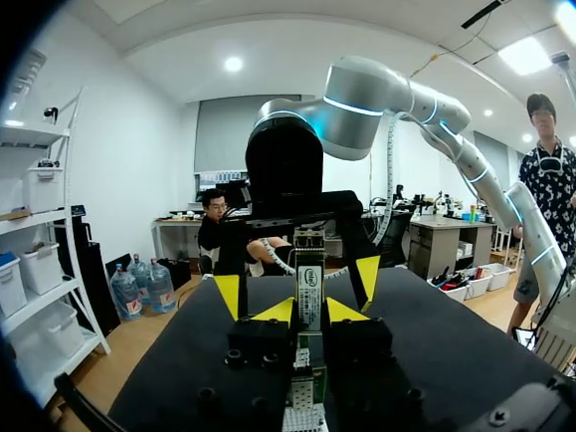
Prompt: What is the distance between the camera and the module at (309, 279)?
Response: 0.1 m.

Prompt: Using depth, how far is the spot at (384, 127) from the module at (309, 279)?
Response: 3.4 m.

Prompt: Range to the spot at (179, 328)?
Response: 0.4 m.

Prompt: Length of the straight line joining the spot at (312, 69) and the spot at (254, 374)?
Response: 2.7 m.

Prompt: Hey, which is nearer the camera, the spot at (384, 127) or the spot at (413, 234)?
Response: The spot at (413, 234).

Prompt: How much farther from the viewer is the spot at (186, 230) than the spot at (312, 69)?
Response: 1.0 m.

Prompt: Work out whether the spot at (168, 244) or the spot at (254, 374) is the more distant one.
Response: The spot at (168, 244).

Prompt: How far is the spot at (413, 234) from the spot at (179, 328)?
Response: 2.2 m.

